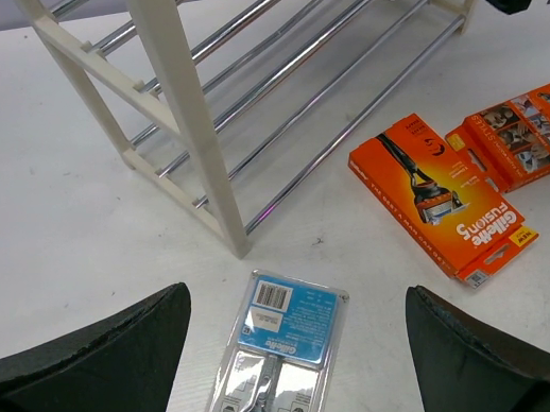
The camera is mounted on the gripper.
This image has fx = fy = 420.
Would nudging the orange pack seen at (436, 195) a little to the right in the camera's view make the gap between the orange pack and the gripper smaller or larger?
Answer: larger
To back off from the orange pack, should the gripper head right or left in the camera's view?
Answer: left
